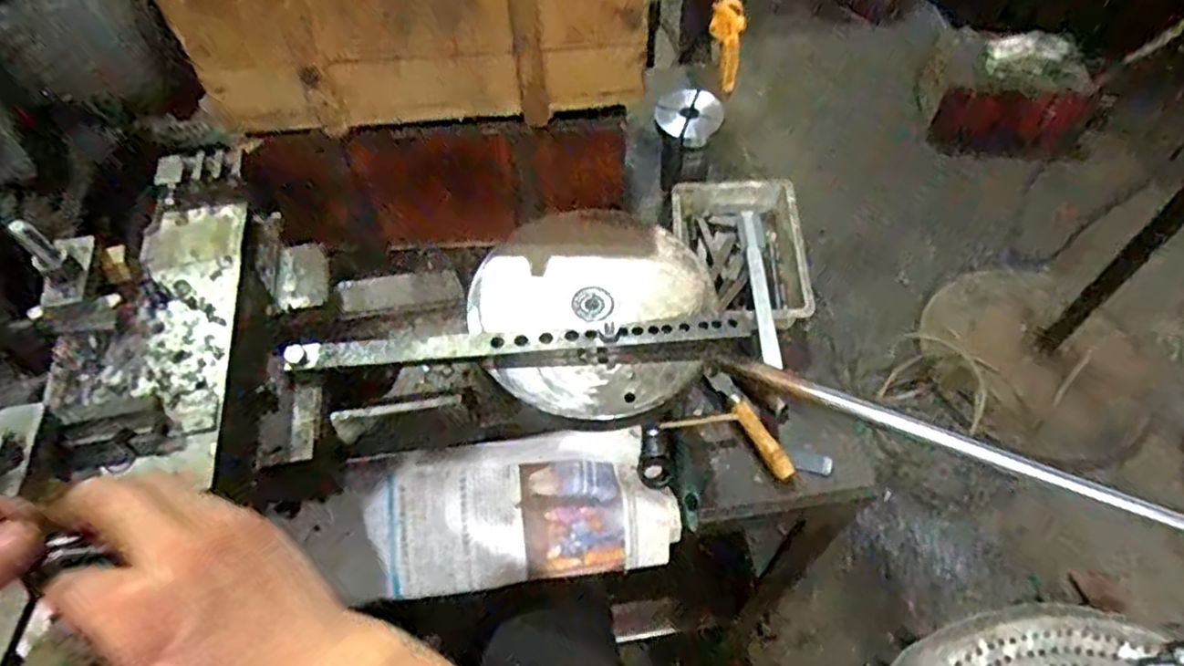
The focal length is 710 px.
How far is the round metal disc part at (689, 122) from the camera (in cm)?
73.2
